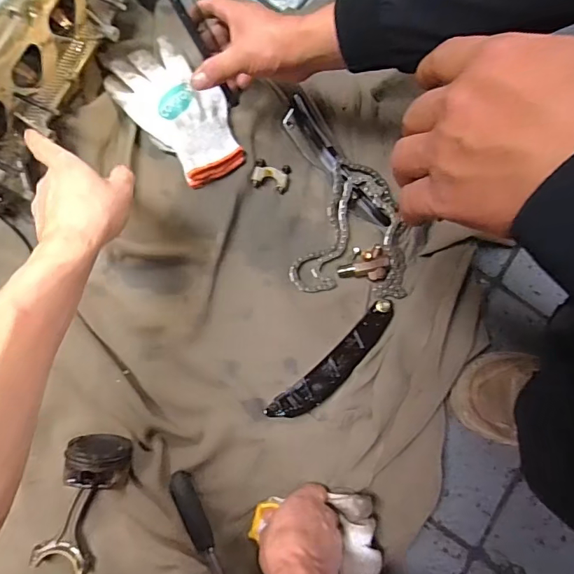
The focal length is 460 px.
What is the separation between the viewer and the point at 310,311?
0.595 meters

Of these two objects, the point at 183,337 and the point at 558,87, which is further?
the point at 183,337

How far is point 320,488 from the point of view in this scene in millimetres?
542

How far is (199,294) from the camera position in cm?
58.3

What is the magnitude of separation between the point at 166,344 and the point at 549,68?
1.588 ft

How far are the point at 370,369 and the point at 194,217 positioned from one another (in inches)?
11.91

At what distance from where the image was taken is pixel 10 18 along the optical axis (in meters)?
0.448

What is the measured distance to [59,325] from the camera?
34.4 cm

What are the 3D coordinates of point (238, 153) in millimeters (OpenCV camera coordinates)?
(-64, -175, 600)

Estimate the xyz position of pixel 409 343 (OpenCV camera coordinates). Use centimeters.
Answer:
(15.4, 7.1, 57.6)

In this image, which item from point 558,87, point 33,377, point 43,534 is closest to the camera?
point 558,87

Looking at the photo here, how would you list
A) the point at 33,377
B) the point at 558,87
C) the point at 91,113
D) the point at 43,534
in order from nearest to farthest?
the point at 558,87 → the point at 33,377 → the point at 43,534 → the point at 91,113

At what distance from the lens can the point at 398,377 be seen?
0.566m

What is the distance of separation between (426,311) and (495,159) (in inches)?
15.92

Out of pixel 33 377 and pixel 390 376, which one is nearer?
pixel 33 377

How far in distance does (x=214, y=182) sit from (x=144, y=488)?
388 mm

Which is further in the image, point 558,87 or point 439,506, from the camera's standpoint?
point 439,506

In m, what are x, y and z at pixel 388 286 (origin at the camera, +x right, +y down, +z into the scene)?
(0.133, 0.000, 0.604)

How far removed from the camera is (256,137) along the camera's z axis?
618mm

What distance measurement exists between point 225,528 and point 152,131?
49.2cm

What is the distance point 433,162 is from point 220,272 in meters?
0.389

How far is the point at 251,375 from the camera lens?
0.573 m

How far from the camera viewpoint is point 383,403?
1.837 ft
